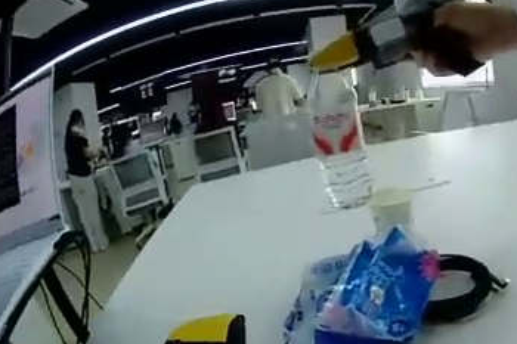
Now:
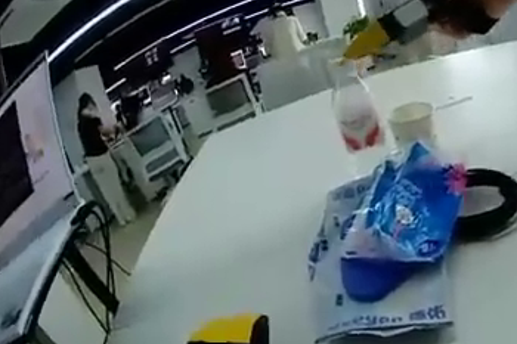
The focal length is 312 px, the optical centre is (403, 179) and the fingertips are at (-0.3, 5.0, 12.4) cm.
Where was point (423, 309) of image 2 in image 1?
out of view
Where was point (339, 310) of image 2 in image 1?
out of view
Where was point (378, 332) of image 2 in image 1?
out of view
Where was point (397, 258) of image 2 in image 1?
[368, 335]
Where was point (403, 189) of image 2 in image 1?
[379, 271]
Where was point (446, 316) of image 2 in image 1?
out of view
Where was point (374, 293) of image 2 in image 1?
out of view
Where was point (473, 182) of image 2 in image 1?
[446, 266]
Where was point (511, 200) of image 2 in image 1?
[482, 285]
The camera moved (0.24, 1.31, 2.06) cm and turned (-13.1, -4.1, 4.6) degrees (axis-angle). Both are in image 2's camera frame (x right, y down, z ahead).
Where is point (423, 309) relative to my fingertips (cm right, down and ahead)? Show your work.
Match in image 1: out of view, so can't triangulate
Depth by eye ≈ 22.7 cm
Right of the camera ≈ 1.6 cm
Down from the camera ≈ 10.1 cm
Offset = (right, down, depth) − fingertips = (1.6, 10.1, 22.7) − (-0.3, 5.0, 12.4) = (1.9, 5.1, 10.3) cm
Between the fingers? no
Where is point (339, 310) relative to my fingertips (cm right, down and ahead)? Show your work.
Match in image 1: out of view, so can't triangulate
Depth by eye ≈ 23.8 cm
Right of the camera ≈ -5.3 cm
Down from the camera ≈ 10.8 cm
Offset = (right, down, depth) − fingertips = (-5.3, 10.8, 23.8) − (-0.3, 5.0, 12.4) = (-5.0, 5.8, 11.4) cm
Between the fingers? no
